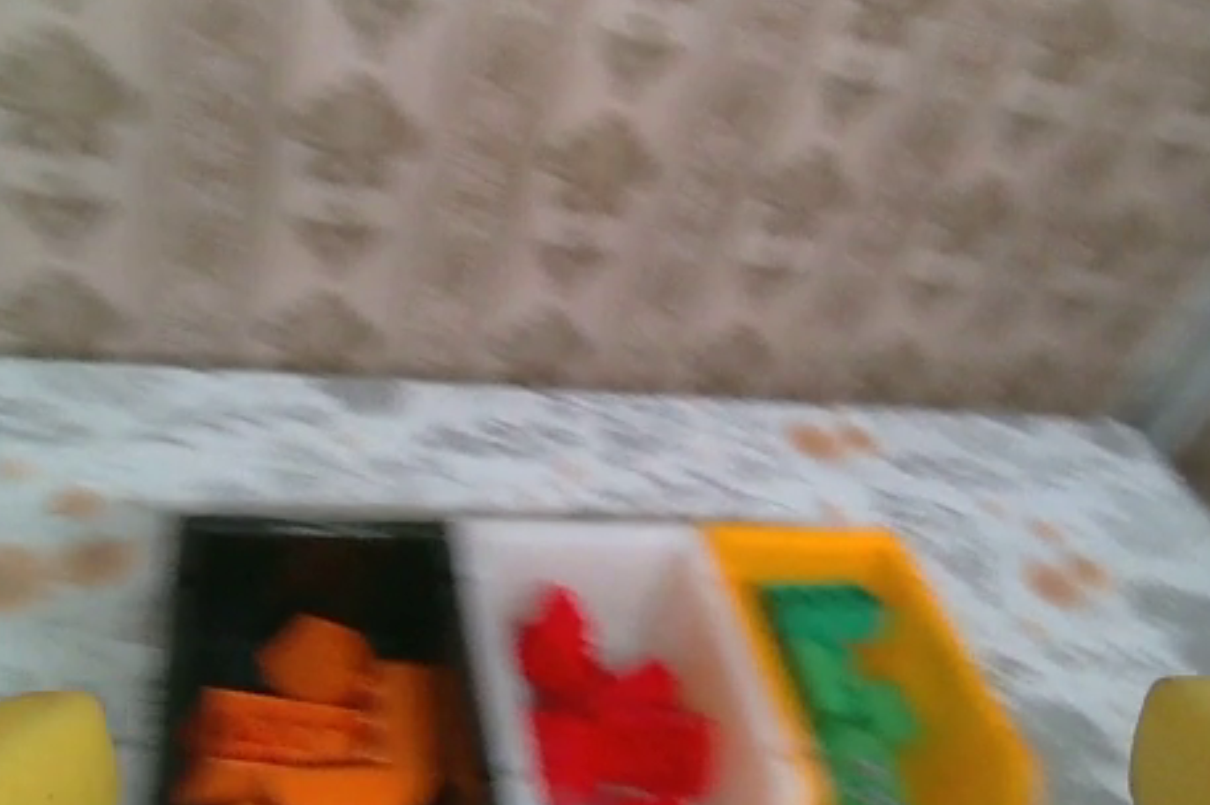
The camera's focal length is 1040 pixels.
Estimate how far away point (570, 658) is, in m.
0.47
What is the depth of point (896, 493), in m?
0.71
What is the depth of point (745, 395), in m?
0.76
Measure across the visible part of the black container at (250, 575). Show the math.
Physical span: about 11.1 cm
Opposite edges: (163, 750), (486, 760)
Span in the image = sqrt((486 - 163)^2 + (760 - 750)^2) = 323 px
